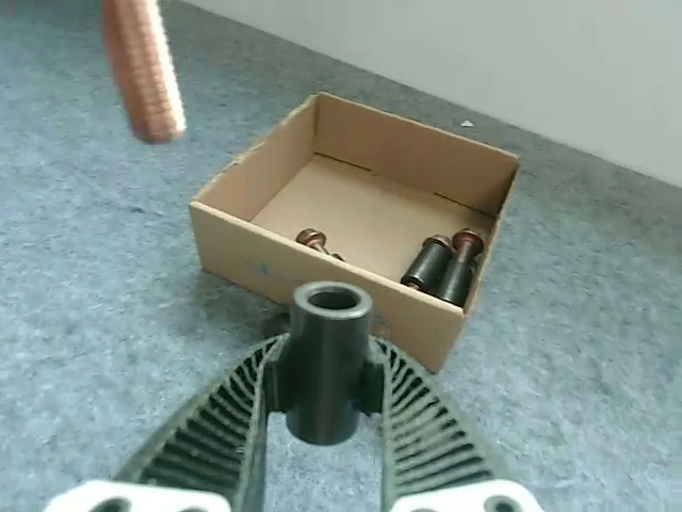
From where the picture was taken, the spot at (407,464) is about 8.3 centimetres away.
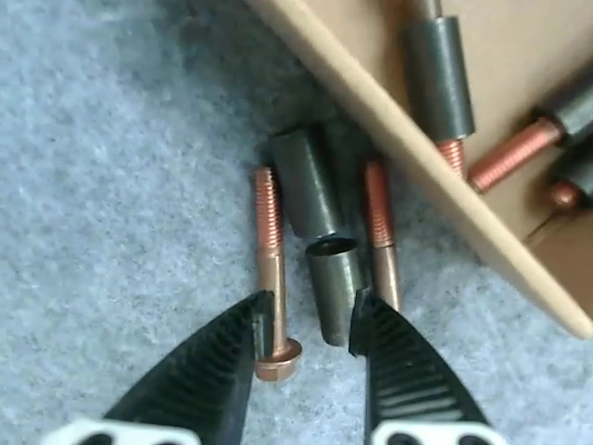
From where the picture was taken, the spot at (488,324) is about 16.0 centimetres away.
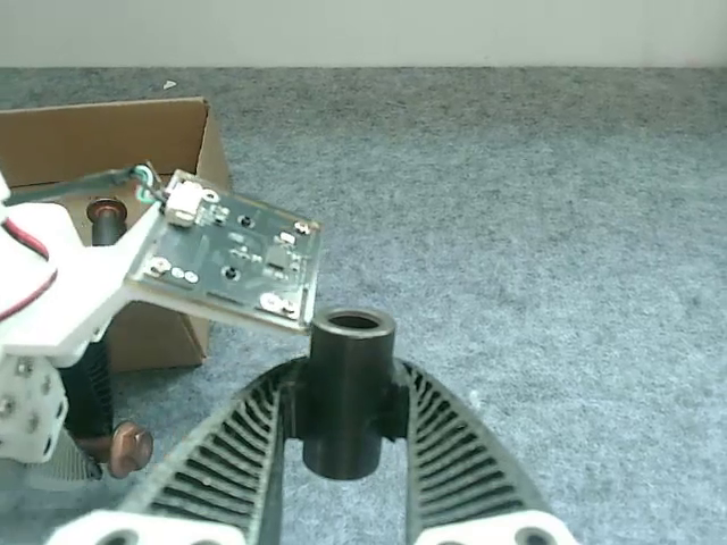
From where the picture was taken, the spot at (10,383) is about 13.5 centimetres away.
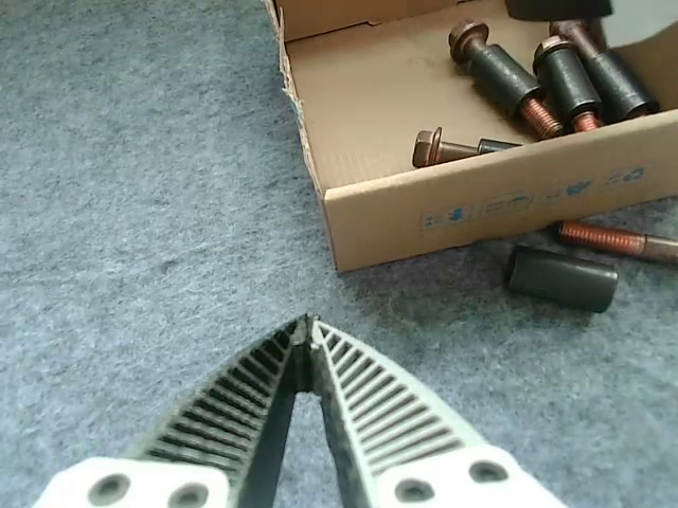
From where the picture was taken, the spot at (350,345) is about 11.7 centimetres away.
